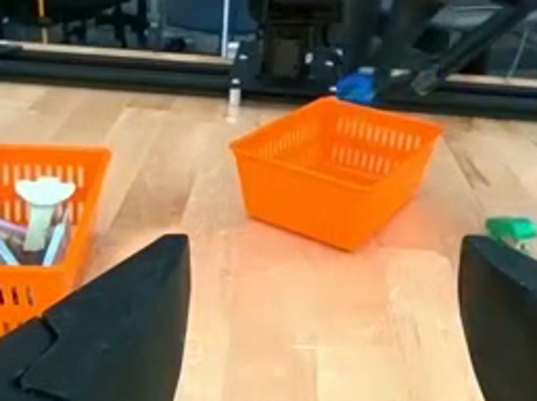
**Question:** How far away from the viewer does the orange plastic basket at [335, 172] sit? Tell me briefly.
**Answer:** About 0.597 m.

